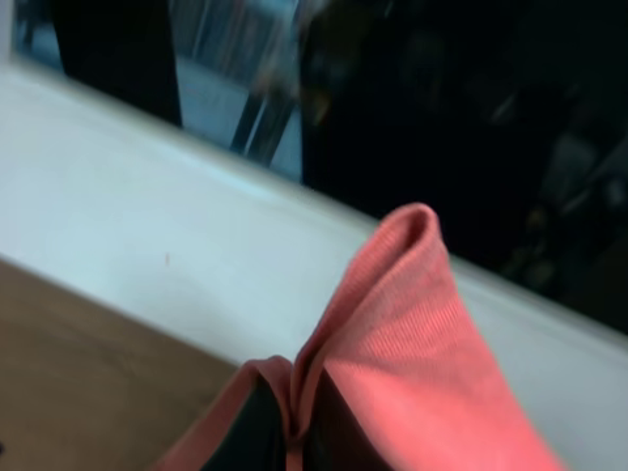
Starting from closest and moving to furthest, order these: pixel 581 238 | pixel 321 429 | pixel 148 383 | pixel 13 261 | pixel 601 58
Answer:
pixel 321 429 < pixel 601 58 < pixel 581 238 < pixel 148 383 < pixel 13 261

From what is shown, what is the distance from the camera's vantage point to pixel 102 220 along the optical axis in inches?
29.26

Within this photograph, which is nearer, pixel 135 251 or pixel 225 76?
pixel 225 76

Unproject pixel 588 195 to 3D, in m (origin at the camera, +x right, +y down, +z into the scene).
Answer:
(0.413, -0.061, 0.658)

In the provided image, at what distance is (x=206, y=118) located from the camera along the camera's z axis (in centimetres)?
68.3

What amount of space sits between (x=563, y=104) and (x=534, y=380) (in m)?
0.470

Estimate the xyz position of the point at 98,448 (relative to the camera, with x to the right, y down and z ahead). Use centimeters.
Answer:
(-32.2, 31.8, 61.4)

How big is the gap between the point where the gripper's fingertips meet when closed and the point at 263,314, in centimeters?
70.5

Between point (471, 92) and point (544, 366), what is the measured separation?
48.7 cm

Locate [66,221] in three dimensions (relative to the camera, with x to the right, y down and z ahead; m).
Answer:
(-0.456, -0.025, 0.755)

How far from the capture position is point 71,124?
673 millimetres

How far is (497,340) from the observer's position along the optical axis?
741 mm

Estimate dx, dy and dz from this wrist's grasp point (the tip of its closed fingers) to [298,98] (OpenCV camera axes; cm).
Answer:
(-1.8, -24.4, 55.6)

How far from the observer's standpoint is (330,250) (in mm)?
709

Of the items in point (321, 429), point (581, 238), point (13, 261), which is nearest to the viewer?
point (321, 429)

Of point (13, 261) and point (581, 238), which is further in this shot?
point (13, 261)

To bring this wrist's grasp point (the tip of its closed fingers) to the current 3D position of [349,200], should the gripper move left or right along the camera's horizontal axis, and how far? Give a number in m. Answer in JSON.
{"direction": "right", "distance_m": 0.064}

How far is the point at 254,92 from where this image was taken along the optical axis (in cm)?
65.6

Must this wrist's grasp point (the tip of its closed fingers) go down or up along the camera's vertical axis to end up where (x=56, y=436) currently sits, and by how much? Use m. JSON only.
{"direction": "down", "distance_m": 0.262}

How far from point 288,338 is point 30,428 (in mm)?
429

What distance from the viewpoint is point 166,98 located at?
67.7cm

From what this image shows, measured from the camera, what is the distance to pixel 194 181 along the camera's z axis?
27.09 inches

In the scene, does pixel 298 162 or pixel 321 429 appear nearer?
pixel 321 429

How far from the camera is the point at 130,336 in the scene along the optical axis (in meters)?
0.801

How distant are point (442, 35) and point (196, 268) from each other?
541mm

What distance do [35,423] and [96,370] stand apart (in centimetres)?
12.2

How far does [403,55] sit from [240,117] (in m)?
0.263
